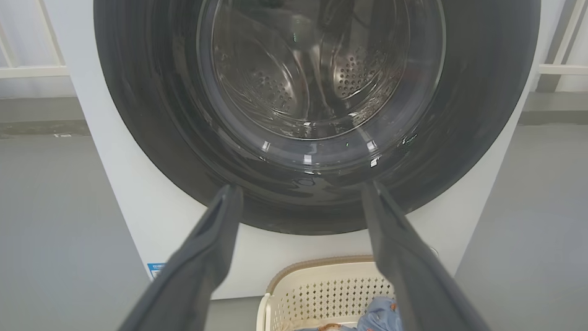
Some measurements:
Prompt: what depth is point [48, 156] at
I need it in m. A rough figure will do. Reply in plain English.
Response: Along the camera's viewing axis, point [48, 156] is 1.04 m out.

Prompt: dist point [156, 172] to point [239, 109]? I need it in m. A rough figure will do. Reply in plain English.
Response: Going straight from point [156, 172] to point [239, 109] covers 0.14 m.

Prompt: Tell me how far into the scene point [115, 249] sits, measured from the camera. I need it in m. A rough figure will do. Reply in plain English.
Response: Measured from the camera, point [115, 249] is 0.72 m away.

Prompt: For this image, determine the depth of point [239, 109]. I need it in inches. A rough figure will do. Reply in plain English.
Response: Point [239, 109] sits 16 in from the camera.

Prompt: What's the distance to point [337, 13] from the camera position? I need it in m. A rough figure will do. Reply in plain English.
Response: The camera is separated from point [337, 13] by 0.35 m.

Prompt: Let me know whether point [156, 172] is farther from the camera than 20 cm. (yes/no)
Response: Yes

